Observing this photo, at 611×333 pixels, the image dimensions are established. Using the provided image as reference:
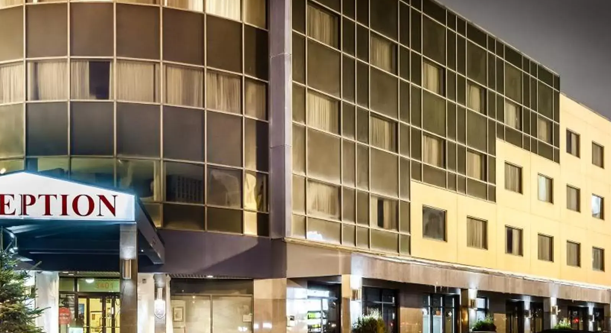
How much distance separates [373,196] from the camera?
134 feet

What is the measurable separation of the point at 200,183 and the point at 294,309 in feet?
17.9

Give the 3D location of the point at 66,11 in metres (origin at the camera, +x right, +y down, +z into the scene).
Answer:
(-7.86, -5.11, 33.83)

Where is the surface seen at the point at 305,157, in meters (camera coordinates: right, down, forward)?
(0.01, -0.34, 36.98)

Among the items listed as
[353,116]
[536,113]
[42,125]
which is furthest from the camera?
[536,113]

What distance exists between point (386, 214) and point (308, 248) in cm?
690

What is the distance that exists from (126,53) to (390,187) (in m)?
13.2

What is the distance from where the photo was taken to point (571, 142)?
60197 millimetres

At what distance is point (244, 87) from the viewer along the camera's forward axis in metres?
35.8

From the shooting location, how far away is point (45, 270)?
33973 millimetres

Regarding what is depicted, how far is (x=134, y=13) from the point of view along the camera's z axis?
34.0m

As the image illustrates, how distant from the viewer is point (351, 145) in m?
39.6

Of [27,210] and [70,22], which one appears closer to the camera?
[27,210]

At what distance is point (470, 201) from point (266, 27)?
16.3 m

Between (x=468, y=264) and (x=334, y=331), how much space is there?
1172 cm

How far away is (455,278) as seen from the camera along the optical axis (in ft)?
136

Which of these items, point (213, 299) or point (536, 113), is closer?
point (213, 299)

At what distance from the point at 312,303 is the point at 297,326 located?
93.7 inches

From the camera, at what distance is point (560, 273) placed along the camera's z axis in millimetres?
57438

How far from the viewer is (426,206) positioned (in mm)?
44669

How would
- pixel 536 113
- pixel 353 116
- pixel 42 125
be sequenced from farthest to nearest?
pixel 536 113 > pixel 353 116 > pixel 42 125

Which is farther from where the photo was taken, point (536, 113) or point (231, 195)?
point (536, 113)

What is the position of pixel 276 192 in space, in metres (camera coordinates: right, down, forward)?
(-0.99, 0.89, 35.93)
